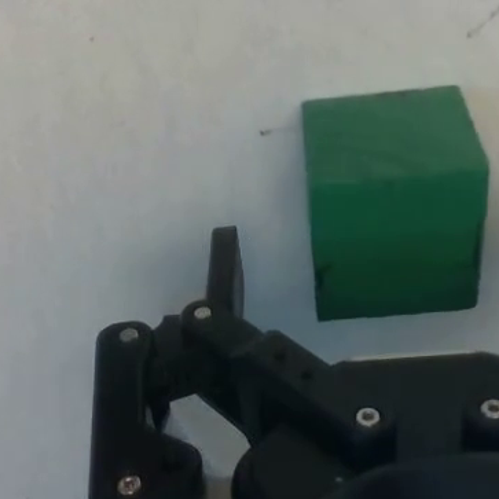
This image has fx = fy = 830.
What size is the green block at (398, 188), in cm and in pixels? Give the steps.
Real size ≈ 6.7 cm
Endpoints: (391, 92), (408, 313)
Size in pixels = √((408 − 391)² + (313 − 92)²) = 222 px
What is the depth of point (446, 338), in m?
0.324
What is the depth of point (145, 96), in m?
0.258
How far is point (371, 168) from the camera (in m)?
0.226
